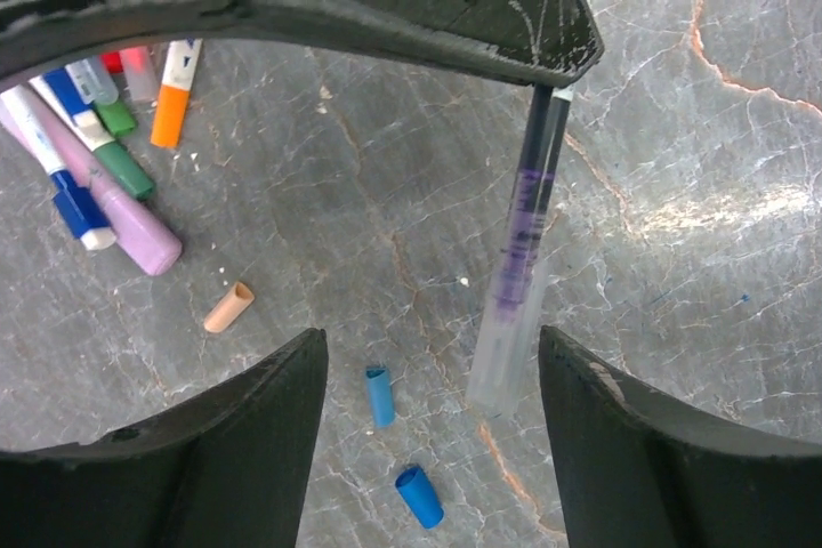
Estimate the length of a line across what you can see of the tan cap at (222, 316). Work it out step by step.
True span ≈ 3.4 cm
Endpoints: (208, 333), (248, 287)
Span in pixels = √((248 − 208)² + (333 − 287)²) = 61 px
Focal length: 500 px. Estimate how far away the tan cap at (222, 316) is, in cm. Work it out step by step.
Distance = focal length × true span / span in pixels = 500 × 3.4 / 61 = 27.9 cm
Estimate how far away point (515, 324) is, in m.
0.129
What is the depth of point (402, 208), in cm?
23.9
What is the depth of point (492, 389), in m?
0.134
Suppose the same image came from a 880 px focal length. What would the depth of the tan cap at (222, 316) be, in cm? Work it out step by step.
Distance = focal length × true span / span in pixels = 880 × 3.4 / 61 = 49.0 cm
